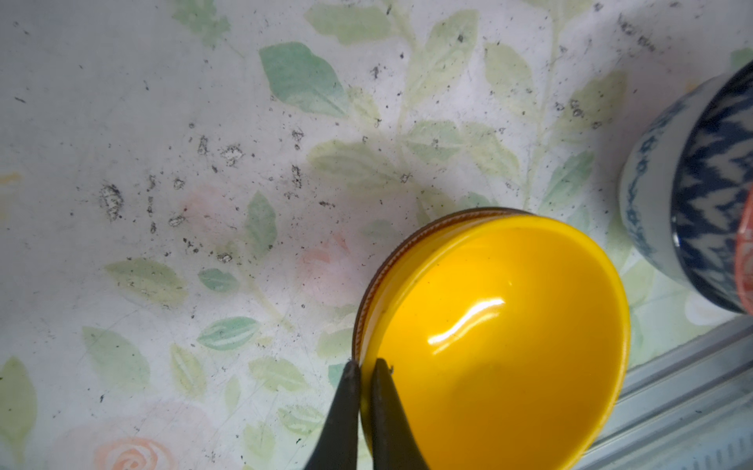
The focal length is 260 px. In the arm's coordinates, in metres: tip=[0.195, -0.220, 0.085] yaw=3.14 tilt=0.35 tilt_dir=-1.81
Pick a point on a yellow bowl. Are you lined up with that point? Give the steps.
Yellow bowl: pixel (495, 317)
Going straight down, the gripper lands at: (354, 296)
Offset right in the image ≈ 0.068 m
Offset up in the image ≈ 0.004 m
Image right, in the arm's axes = (cos(yaw), sin(yaw)) = (cos(3.14), sin(3.14)) = (-1.000, 0.002)
Image up, in the arm's axes = (-sin(yaw), cos(yaw)) = (-0.002, -1.000)
Move = offset right × image right + offset up × image up = 0.068 × (-1.000, 0.002) + 0.004 × (-0.002, -1.000) = (-0.068, -0.004) m
New position = tip + move = (0.195, -0.220) + (-0.068, -0.004) = (0.127, -0.224) m
Length of the move = √((-0.068)² + (-0.004)²) = 0.068 m
Lined up (within 0.02 m)? 0.068 ≥ 0.02, so no
